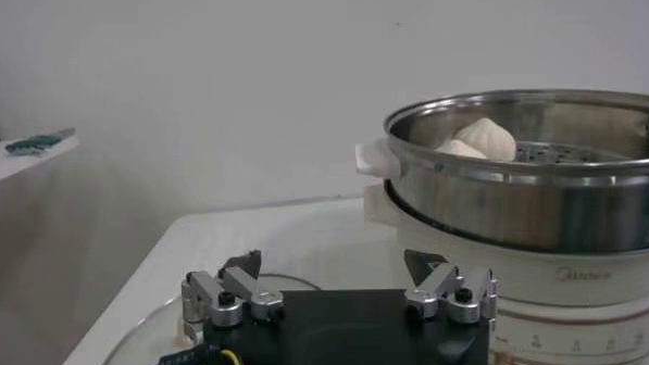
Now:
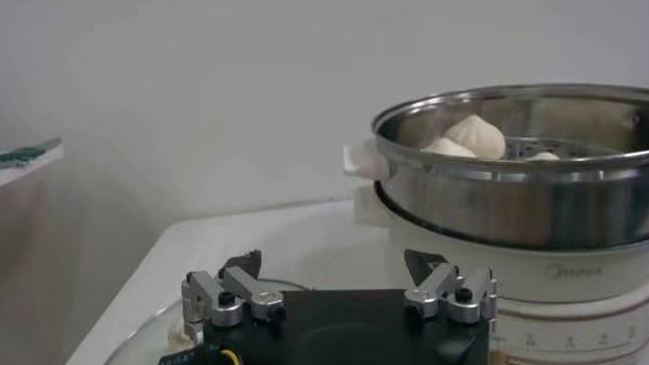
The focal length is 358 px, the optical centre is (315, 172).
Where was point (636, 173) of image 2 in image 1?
[648, 179]
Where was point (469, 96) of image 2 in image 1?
[480, 99]
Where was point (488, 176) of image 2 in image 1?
[500, 178]
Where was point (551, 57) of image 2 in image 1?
[564, 62]
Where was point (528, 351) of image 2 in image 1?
[533, 353]
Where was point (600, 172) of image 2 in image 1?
[612, 177]
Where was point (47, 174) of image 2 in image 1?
[60, 163]
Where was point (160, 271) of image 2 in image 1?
[168, 262]
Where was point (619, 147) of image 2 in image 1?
[631, 154]
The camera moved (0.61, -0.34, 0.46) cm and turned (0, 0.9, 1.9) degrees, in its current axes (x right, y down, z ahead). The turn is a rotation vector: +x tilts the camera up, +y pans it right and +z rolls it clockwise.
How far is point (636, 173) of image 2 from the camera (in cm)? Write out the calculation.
Same point in image 1: (648, 179)
Lens distortion: small
Without the rotation = (648, 179) rotated by (0, -0.9, -1.9) degrees = (638, 168)
Shift in y = 168 − 173 = -5 px, too small to triangulate
Estimated depth ≈ 23.8 cm
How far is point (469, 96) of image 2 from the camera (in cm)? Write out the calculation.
Same point in image 1: (480, 99)
Lens distortion: small
Without the rotation = (480, 99) rotated by (0, -0.9, -1.9) degrees = (471, 94)
Shift in x = 471 − 469 = 2 px, too small to triangulate
Estimated depth ≈ 48.3 cm
